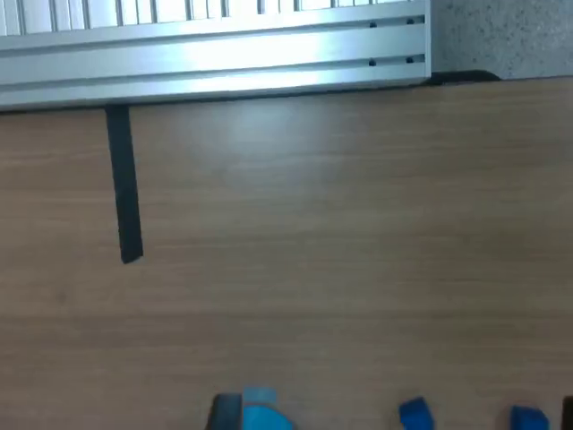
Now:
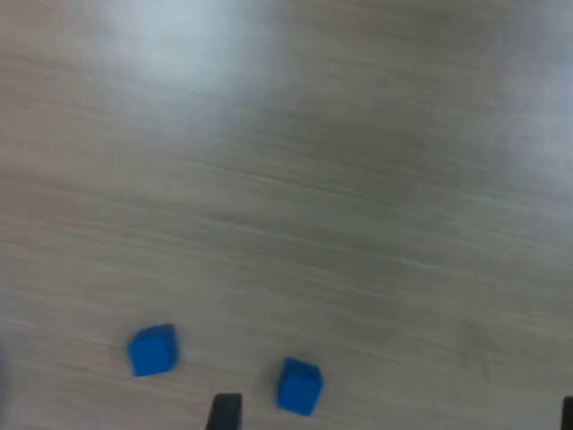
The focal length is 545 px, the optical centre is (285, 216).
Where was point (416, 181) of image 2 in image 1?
out of view
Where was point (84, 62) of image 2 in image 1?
[323, 230]
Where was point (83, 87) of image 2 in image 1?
[326, 247]
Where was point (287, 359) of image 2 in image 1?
[513, 407]
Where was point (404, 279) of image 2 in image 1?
out of view
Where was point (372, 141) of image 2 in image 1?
[541, 238]
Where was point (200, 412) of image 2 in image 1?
out of view
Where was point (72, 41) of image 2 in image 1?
[313, 219]
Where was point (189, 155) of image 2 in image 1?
[407, 276]
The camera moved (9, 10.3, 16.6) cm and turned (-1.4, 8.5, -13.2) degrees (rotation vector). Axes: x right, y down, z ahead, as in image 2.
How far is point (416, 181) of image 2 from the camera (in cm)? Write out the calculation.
In image 1: out of view, so can't triangulate
Estimated depth ≈ 37.9 cm
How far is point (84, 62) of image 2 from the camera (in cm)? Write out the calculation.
In image 1: (323, 230)
Lens distortion: small
Corrected for the turn = (323, 230) rotated by (1.4, -8.5, 13.2) degrees = (240, 216)
Parallax in x = 240 − 84 = 156 px
Pixels from centre = 240 − 285 = -45 px
Depth = (focal length × move right − pixels from centre × move ahead) / parallax = (545 × 9 − (-45) × 16.6) / 156 = (4905 − (-747)) / 156 = 5652 / 156 = 36.2 cm
